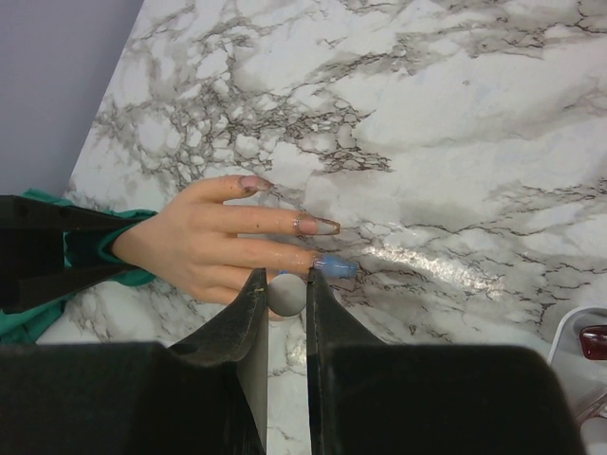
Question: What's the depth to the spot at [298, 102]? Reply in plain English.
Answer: Relative to the camera, the spot at [298, 102] sits at a depth of 358mm.

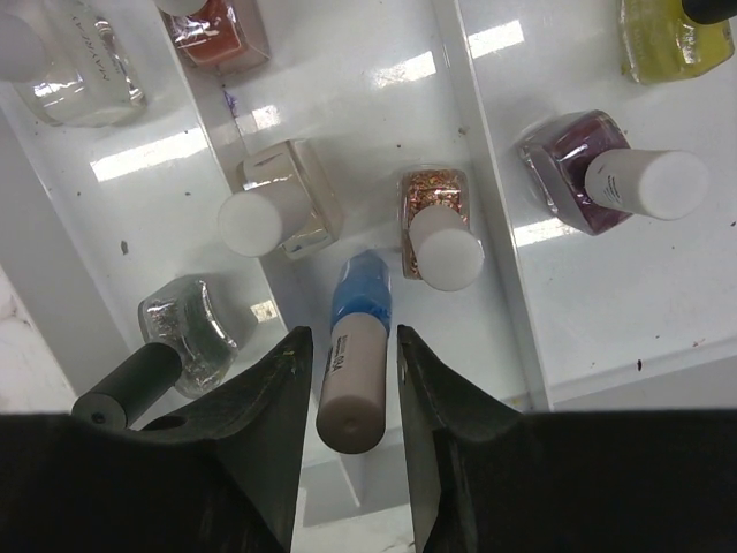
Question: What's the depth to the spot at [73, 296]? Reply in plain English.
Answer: Relative to the camera, the spot at [73, 296] sits at a depth of 168mm.

